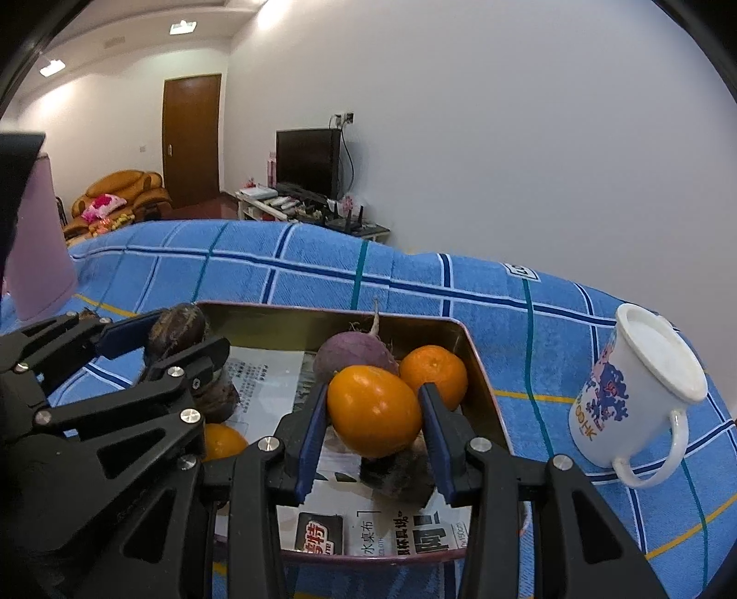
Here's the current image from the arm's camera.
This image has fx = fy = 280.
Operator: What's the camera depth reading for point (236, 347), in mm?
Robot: 209 mm.
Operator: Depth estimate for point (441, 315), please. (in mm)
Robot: 226 mm.
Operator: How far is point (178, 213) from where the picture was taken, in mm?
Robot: 3110 mm.
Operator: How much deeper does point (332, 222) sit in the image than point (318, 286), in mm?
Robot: 1160 mm.
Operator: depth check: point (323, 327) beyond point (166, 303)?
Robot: No.
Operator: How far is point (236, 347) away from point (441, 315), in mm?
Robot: 169 mm.
